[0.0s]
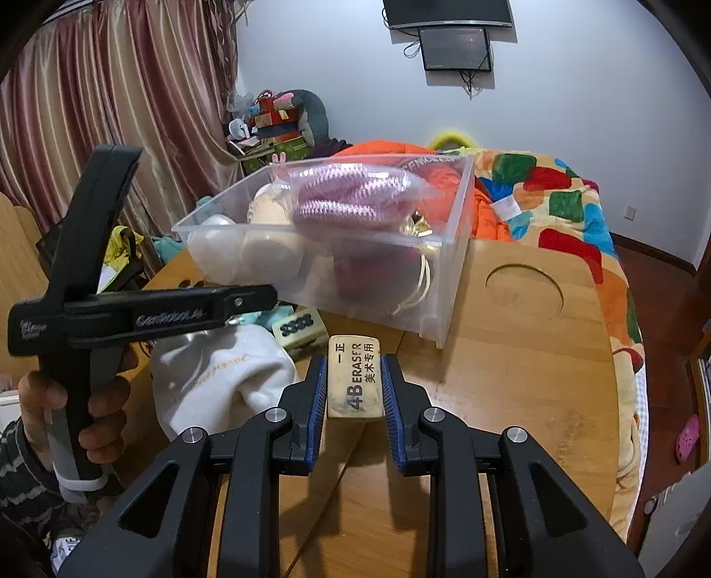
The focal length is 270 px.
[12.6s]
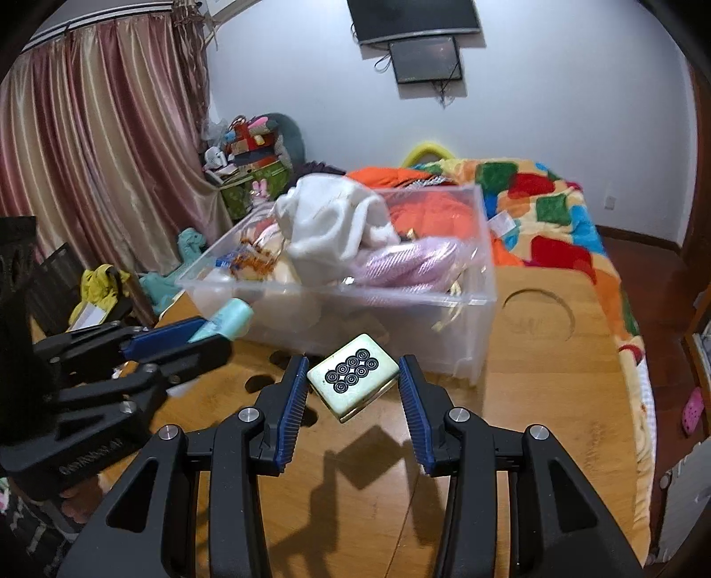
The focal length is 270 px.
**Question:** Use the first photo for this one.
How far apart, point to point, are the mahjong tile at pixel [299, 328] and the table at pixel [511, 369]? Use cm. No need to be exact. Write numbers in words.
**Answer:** Fourteen centimetres

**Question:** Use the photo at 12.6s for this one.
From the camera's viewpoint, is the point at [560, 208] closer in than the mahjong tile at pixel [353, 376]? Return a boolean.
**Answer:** False

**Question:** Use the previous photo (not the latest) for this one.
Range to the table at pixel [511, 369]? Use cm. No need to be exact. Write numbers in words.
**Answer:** Fourteen centimetres

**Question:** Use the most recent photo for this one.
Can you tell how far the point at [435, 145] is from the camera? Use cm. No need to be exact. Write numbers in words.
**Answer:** One hundred forty-seven centimetres

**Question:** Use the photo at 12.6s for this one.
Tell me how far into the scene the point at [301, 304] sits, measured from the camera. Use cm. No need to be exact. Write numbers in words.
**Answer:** Eighteen centimetres

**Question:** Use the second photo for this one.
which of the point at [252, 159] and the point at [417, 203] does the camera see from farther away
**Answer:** The point at [252, 159]

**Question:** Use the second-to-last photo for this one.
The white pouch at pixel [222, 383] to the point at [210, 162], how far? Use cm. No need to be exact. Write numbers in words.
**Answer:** Two hundred three centimetres

